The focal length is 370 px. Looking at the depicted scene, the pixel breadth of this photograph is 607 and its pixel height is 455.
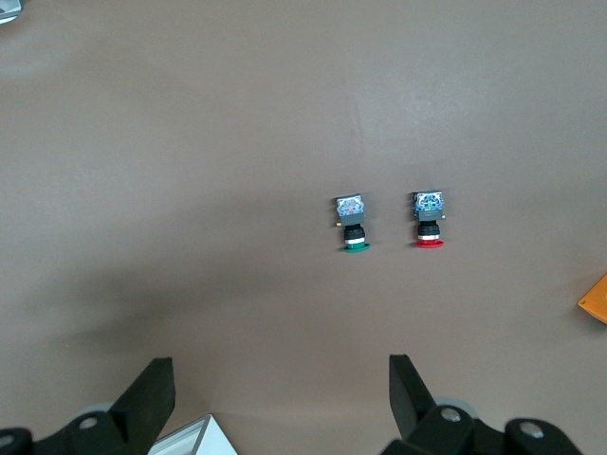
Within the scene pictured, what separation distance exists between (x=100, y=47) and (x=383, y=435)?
0.721m

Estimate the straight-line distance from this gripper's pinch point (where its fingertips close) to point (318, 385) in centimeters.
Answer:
45.9

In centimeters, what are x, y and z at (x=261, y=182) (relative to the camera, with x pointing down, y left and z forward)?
(-6.6, 6.3, 52.3)

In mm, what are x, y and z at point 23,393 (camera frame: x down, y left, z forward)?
(274, 469, 605)

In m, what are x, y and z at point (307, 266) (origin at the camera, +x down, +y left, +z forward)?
(0.056, -0.003, 0.544)

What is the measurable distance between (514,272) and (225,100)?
48.2cm

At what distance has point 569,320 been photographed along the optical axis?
0.544 metres

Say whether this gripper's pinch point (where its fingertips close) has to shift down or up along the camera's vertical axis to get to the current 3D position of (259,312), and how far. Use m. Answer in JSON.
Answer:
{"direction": "down", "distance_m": 0.068}

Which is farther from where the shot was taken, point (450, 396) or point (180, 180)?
point (450, 396)

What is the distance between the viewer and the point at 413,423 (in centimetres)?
11.6

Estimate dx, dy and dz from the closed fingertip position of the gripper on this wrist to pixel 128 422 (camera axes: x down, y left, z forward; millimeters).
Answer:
(1, 44, -50)

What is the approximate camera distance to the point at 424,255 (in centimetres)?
53.4

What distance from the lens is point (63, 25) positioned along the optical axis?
1.622ft

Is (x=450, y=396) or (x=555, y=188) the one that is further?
(x=450, y=396)

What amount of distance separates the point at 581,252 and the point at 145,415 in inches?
23.81

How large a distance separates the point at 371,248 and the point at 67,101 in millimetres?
480

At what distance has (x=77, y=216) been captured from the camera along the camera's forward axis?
0.545 metres

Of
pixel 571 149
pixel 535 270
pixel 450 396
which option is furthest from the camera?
pixel 450 396

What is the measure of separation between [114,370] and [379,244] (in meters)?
0.470

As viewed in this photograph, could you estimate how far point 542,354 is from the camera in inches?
21.88

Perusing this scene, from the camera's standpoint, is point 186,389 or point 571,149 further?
point 186,389

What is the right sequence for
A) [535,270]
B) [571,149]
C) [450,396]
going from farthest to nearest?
[450,396] → [535,270] → [571,149]

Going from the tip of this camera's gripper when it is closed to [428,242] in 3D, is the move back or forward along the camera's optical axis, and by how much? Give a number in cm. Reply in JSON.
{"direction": "forward", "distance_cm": 34.3}

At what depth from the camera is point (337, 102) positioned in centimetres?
49.9

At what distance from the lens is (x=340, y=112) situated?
19.71 inches

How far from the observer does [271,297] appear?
0.556 m

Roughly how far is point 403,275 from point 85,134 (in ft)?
1.650
